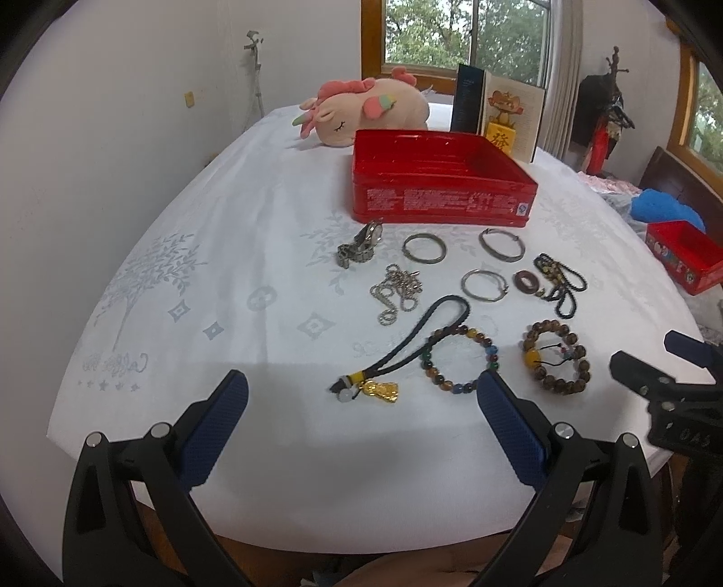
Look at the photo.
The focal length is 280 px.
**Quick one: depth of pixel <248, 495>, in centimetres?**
It's about 14.3 cm away.

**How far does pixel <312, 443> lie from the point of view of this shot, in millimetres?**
Somewhere near 171 mm.

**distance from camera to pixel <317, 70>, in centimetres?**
Roughly 139.2 cm from the viewpoint.

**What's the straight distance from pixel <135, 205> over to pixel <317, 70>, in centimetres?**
Close to 142.8 cm.

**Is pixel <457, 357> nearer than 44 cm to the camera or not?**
yes

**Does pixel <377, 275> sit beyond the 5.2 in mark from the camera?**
yes

